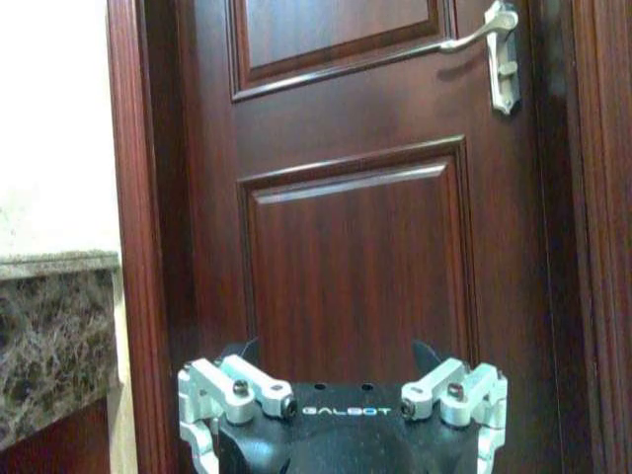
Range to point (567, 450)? Approximately 49.8cm
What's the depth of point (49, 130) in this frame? Approximately 65.5cm
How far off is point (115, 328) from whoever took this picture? Approximately 60.4cm
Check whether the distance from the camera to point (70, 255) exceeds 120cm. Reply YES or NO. NO
